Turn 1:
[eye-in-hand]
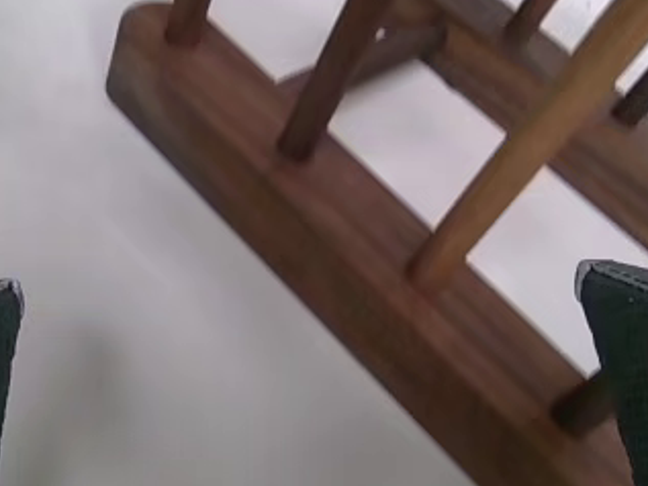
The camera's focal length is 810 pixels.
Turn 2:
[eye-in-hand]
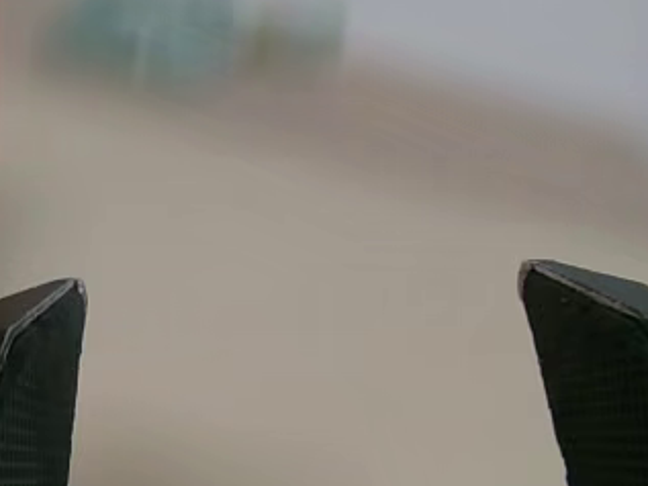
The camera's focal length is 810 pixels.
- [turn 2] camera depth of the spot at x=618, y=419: 3.2 in.
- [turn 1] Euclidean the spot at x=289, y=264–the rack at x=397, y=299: 1.0 in.
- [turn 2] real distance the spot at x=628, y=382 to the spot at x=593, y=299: 0.4 in.
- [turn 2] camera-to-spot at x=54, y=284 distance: 3.8 in.
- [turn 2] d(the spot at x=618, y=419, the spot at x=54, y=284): 2.6 in.
